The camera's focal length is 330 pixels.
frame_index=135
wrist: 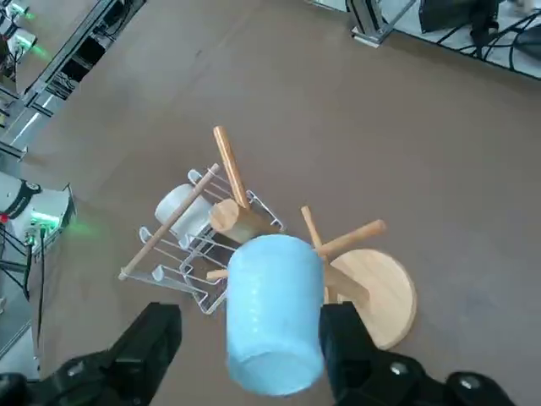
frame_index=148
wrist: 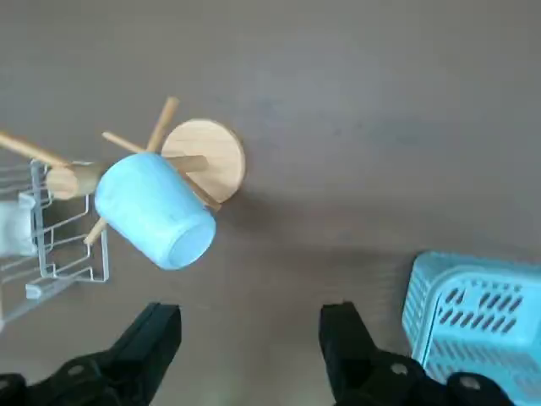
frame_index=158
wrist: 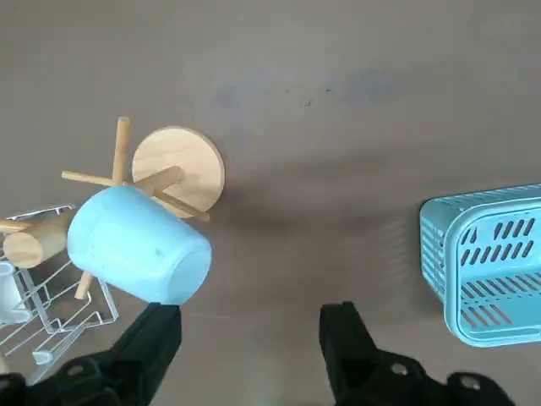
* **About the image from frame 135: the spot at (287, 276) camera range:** 18.6 centimetres.
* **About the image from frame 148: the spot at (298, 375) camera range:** 64.2 centimetres.
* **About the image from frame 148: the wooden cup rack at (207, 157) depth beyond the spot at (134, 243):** 29.5 centimetres.
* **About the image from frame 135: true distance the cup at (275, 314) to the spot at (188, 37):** 120.8 centimetres.
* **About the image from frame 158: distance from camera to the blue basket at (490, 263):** 57.7 centimetres.
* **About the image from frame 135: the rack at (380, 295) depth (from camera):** 47.2 centimetres.
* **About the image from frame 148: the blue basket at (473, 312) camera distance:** 58.1 centimetres.
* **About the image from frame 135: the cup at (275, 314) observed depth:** 16.8 centimetres.
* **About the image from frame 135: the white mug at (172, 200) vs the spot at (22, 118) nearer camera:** The white mug at (172, 200).
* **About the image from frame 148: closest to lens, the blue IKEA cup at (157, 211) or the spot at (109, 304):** The blue IKEA cup at (157, 211).
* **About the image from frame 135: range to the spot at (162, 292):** 72.5 centimetres.
